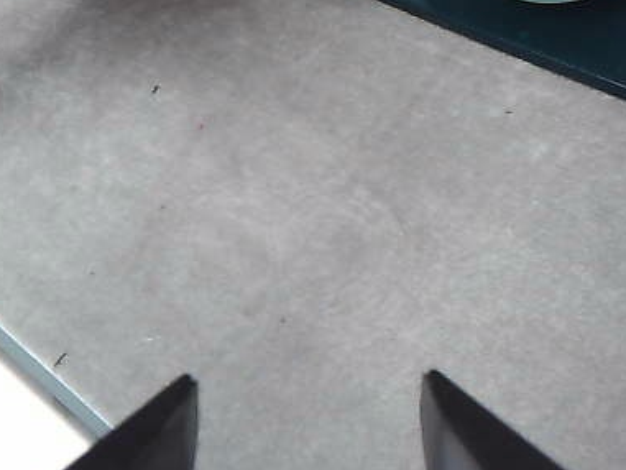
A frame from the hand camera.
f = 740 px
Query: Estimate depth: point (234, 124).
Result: about 39.6 cm
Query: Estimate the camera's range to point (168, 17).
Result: about 44.3 cm
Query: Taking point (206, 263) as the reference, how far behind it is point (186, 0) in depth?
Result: about 7.7 cm
